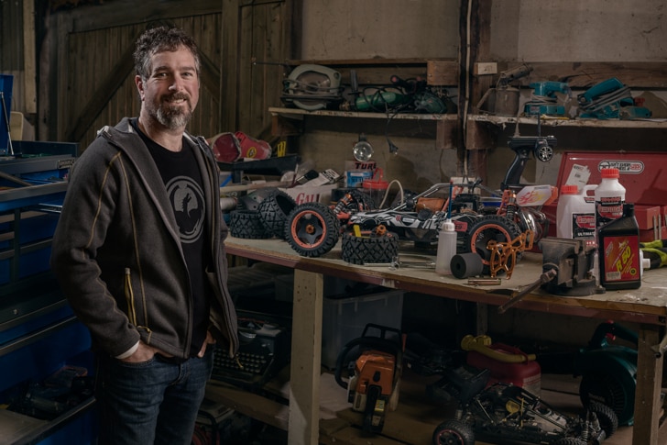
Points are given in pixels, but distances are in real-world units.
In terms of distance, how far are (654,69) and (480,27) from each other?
79 cm

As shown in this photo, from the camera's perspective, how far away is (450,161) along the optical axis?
3902 mm

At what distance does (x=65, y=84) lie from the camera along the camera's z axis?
6.18 m

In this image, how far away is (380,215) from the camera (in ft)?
9.59

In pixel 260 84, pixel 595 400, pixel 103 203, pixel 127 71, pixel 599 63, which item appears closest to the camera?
pixel 103 203

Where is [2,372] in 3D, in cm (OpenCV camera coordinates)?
(-99, 45, 227)

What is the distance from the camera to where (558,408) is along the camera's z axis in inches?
117

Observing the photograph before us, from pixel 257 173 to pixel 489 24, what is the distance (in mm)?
1388

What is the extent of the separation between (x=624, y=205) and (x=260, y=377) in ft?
5.72

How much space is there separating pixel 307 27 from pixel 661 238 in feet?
7.98

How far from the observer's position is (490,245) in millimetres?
2529

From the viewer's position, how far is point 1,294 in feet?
7.74

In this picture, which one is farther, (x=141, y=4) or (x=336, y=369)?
(x=141, y=4)

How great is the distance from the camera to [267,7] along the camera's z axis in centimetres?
464

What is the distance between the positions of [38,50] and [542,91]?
4.53 meters

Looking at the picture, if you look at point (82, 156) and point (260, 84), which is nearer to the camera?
point (82, 156)

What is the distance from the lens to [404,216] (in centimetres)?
288

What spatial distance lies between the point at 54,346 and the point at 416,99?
79.2 inches

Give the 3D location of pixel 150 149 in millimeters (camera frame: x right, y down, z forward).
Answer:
(-517, -207, 2146)

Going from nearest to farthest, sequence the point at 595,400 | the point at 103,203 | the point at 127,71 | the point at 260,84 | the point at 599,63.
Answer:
the point at 103,203 → the point at 595,400 → the point at 599,63 → the point at 260,84 → the point at 127,71

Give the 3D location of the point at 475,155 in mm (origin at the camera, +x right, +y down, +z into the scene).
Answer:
(681, -320, 3623)

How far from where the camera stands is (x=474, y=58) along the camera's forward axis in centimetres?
353

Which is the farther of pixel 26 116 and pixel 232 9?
pixel 26 116
